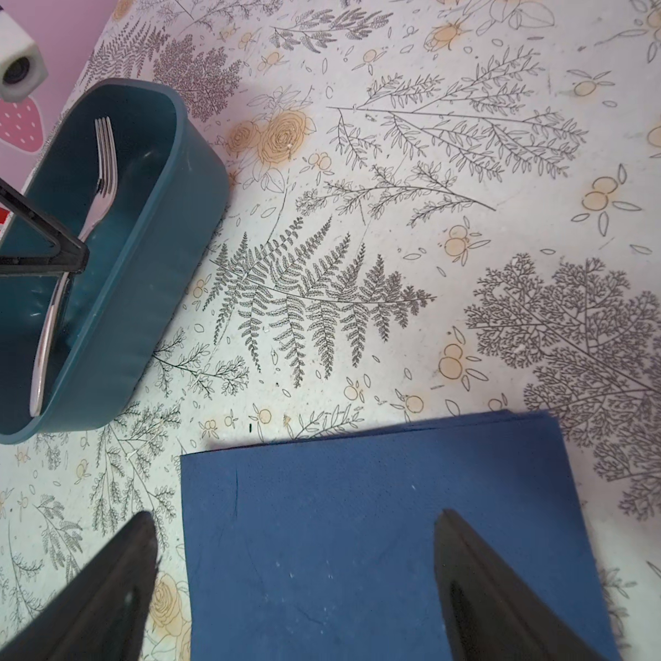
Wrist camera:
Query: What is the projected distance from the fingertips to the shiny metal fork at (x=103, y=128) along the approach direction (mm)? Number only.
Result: 294
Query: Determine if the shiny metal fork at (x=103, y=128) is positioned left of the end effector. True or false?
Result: True.
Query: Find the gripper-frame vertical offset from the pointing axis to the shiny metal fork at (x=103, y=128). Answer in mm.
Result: up: 83
